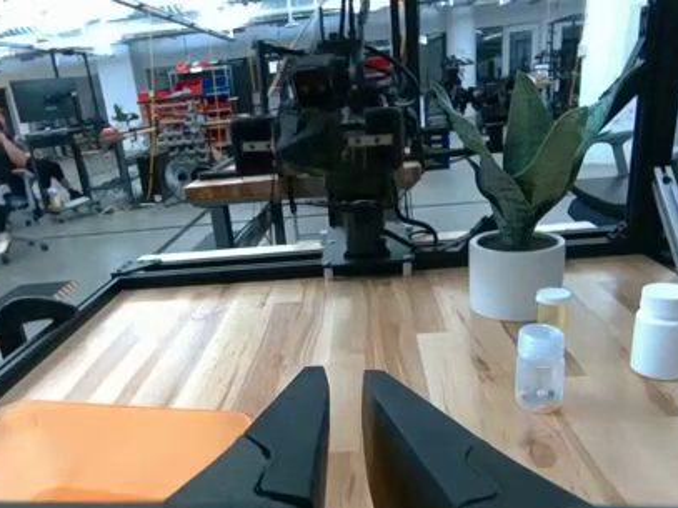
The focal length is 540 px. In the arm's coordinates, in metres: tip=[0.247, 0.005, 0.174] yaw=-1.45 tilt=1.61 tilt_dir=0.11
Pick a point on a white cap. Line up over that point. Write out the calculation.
White cap: at (668, 298)
Where the gripper would land: below the image
Gap right in the image: about 0.261 m
Gap up in the image: about 0.293 m
Image right, in the arm's axes = (cos(yaw), sin(yaw)) = (cos(-1.45), sin(-1.45)) = (0.121, -0.993)
Image up, in the arm's axes = (-sin(yaw), cos(yaw)) = (0.993, 0.121)
Move = gap right * image right + gap up * image up = 0.261 * (0.121, -0.993) + 0.293 * (0.993, 0.121) = (0.323, -0.224) m
New position = tip + move = (0.247, 0.005) + (0.323, -0.224) = (0.570, -0.219) m
Length of the move = sqrt(0.323^2 + (-0.224)^2) = 0.393 m
Lined up already (within 0.02 m)? 0.393 >= 0.02, so no
